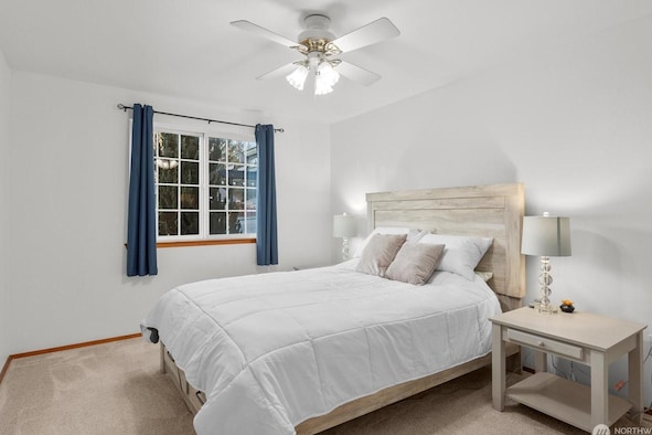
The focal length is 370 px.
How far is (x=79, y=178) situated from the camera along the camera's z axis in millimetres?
3460

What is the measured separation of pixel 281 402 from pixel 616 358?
177 centimetres

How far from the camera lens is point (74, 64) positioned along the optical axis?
3.05 metres

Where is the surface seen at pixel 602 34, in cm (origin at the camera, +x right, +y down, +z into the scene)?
(186, -122, 249)

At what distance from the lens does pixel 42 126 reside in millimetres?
3295

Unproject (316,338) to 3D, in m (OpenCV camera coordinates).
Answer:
(-0.05, 0.58, 1.78)

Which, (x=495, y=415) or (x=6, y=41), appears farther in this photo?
(x=6, y=41)

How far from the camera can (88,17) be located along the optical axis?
2324mm

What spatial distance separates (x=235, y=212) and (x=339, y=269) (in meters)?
1.67

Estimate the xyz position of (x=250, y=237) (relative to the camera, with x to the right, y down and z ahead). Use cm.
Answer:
(-90, 25, 447)

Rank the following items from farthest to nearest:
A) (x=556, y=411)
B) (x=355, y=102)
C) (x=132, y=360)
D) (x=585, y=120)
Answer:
(x=355, y=102) > (x=132, y=360) > (x=585, y=120) > (x=556, y=411)

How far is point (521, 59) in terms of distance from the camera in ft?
9.56

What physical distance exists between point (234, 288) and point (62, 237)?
6.44ft

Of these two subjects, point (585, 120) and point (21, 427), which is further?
point (585, 120)

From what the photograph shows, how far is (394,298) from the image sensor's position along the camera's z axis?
2401mm

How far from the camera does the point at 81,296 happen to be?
3459 millimetres

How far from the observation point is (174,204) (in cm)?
406

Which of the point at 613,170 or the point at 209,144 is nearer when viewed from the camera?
the point at 613,170

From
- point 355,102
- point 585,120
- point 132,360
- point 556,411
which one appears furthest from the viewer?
point 355,102

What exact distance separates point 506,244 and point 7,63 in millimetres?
4247

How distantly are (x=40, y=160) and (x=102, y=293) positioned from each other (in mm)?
1313

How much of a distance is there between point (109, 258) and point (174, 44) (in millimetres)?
2133

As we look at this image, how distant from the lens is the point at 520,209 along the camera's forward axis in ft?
9.15
